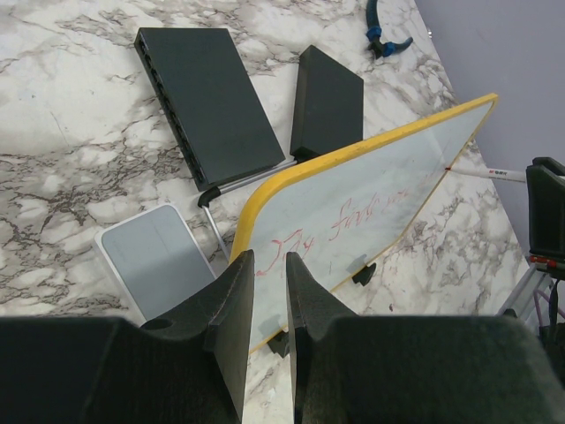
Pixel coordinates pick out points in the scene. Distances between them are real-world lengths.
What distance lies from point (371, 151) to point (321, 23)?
0.42m

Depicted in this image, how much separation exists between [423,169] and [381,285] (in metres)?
0.21

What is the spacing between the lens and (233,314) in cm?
9.5

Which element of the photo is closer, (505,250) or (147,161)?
(147,161)

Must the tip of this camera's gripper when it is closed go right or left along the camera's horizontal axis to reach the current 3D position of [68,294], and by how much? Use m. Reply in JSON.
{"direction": "left", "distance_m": 0.155}

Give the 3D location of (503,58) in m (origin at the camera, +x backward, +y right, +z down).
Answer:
(-0.680, 0.434, -0.313)

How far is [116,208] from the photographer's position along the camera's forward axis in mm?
288

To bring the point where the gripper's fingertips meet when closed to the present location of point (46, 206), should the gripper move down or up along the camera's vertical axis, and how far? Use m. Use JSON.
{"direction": "up", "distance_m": 0.026}

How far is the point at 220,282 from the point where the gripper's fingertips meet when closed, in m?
0.04

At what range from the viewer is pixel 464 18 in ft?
2.31

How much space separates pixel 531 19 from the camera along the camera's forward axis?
63.3cm

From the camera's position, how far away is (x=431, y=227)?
551 mm

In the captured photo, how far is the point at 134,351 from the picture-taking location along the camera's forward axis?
4.3cm

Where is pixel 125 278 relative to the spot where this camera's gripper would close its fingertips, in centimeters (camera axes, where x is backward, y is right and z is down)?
(-11.2, -11.4, 2.8)

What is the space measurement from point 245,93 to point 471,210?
1.620 feet

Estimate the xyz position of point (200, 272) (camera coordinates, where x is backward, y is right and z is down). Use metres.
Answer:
(-0.296, -0.073, 0.048)

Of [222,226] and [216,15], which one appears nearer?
[222,226]

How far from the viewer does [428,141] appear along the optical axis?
0.25 meters

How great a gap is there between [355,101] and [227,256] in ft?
0.95

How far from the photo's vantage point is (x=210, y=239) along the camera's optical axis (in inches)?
12.99

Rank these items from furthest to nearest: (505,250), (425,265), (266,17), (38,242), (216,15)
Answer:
(505,250), (425,265), (266,17), (216,15), (38,242)

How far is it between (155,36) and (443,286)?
1.656 feet

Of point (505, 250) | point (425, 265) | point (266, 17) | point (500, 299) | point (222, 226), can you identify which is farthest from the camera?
point (505, 250)

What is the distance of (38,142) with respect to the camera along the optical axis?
10.53 inches

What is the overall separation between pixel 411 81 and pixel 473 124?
0.37m

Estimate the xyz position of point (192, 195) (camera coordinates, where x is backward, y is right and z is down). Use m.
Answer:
(-0.331, -0.089, -0.020)

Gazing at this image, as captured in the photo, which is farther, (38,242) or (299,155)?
(299,155)
